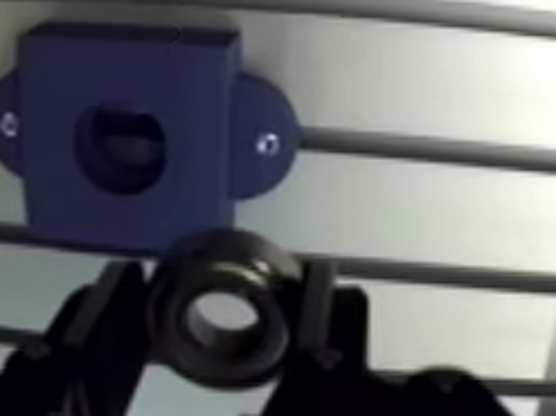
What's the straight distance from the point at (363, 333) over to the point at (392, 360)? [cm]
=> They're about 19.4cm apart.
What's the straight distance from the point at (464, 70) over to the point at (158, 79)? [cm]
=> They're about 10.4cm apart.
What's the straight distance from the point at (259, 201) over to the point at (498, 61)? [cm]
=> They're about 10.1cm apart.
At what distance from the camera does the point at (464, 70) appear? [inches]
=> I'd say 11.5in.
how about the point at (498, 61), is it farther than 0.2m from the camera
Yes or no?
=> yes
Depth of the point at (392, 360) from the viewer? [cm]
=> The camera is 34.1cm from the point at (392, 360).
